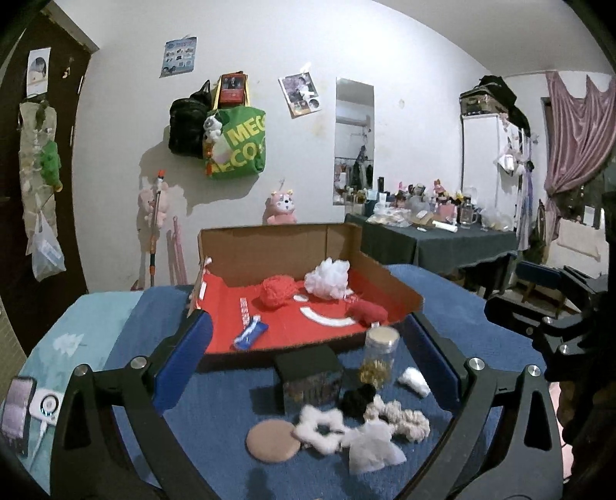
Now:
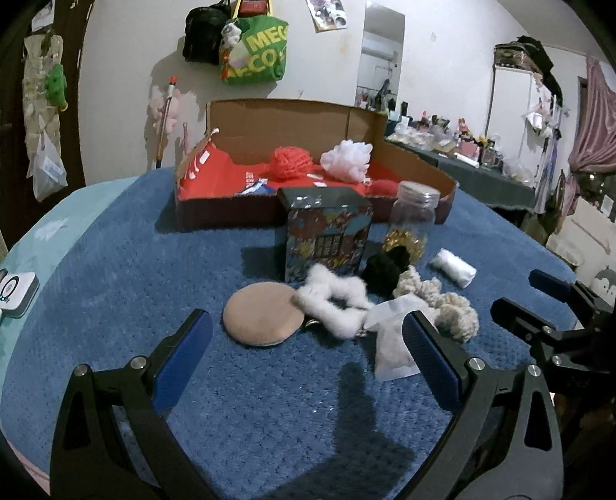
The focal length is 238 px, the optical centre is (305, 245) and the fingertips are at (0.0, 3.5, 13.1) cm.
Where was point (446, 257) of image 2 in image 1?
[410, 376]
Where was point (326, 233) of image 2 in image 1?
[311, 387]
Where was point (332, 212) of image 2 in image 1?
[313, 376]
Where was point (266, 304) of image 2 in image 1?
[274, 437]
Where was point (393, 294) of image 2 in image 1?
[363, 417]
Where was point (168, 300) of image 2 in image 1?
[204, 436]
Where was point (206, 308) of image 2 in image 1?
[235, 444]
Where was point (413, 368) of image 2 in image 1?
[374, 466]
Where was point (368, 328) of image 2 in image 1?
[343, 446]
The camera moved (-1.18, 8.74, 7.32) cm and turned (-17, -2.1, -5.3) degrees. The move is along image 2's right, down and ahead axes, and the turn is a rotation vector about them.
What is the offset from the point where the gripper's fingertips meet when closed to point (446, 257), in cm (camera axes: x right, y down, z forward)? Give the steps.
Same point in image 1: (410, 376)
Lens distortion: too large to triangulate
Estimated depth ≈ 21.1 cm
Right of the camera ≈ 14.3 cm
Down from the camera ≈ 1.2 cm
Offset = (right, down, depth) - fingertips = (14.3, 1.2, 21.1) - (0.0, 3.5, 13.1) = (14.3, -2.3, 8.0) cm
Is that point where the fingertips would close? no
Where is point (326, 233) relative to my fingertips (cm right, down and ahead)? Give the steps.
Same point in image 1: (311, 387)
Lens distortion: too large to triangulate
Estimated depth ≈ 17.3 cm
Right of the camera = (x - centre x) · depth / focal length = (326 - 305) · 17.3 / 238 = 1.5 cm
Down from the camera = (y - centre y) · depth / focal length = (233 - 245) · 17.3 / 238 = -0.9 cm
Offset = (right, down, depth) - fingertips = (1.5, -0.9, 17.3) - (0.0, 3.5, 13.1) = (1.5, -4.4, 4.2) cm
Is that point where the fingertips would close? no
